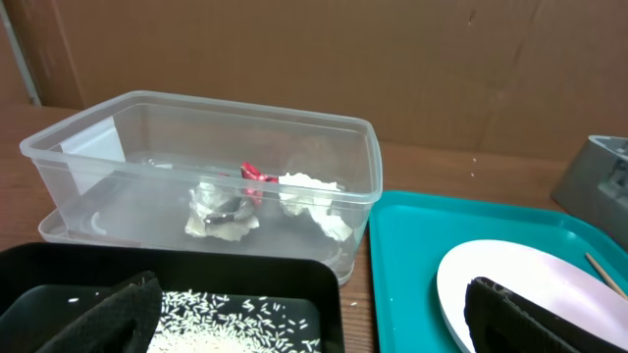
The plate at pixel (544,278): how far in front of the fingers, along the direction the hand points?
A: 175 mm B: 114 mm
A
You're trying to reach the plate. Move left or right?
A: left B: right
B
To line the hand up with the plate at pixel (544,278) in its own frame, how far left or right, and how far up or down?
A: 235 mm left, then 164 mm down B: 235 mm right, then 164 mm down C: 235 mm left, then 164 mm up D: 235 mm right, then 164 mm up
B
